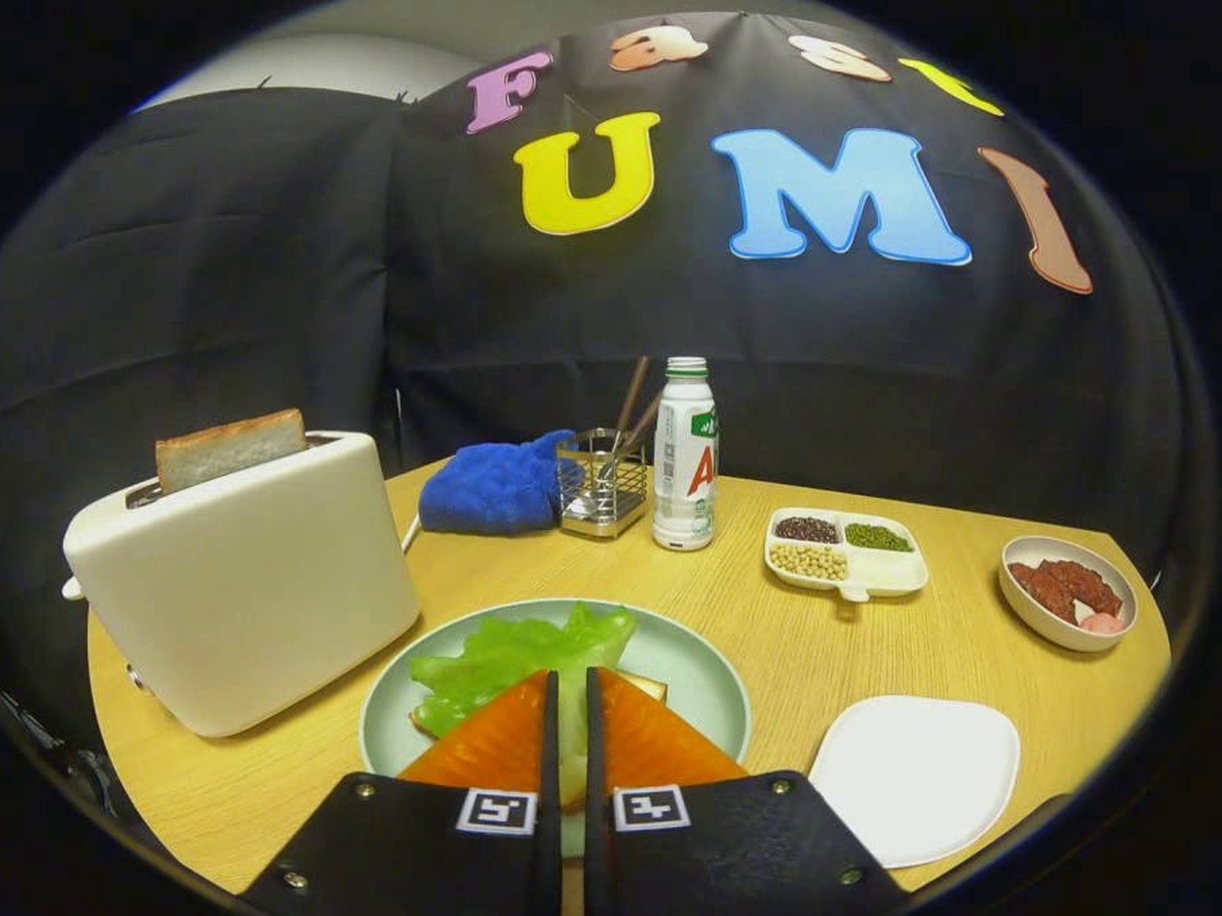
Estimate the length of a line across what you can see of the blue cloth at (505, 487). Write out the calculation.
Physical size ≈ 16.1 cm
Endpoints: (418, 503), (558, 479)
Size in the image = √((558 − 418)² + (503 − 479)²) = 142 px
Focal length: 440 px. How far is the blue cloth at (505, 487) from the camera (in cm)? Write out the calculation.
Distance = focal length × physical size / size in the image = 440 × 16.1 / 142 = 49.9 cm
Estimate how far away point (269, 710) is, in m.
0.194
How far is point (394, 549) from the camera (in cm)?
28.2
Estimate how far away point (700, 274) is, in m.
0.560
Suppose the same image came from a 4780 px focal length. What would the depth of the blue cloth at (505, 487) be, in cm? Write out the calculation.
Distance = focal length × physical size / size in the image = 4780 × 16.1 / 142 = 542.0 cm
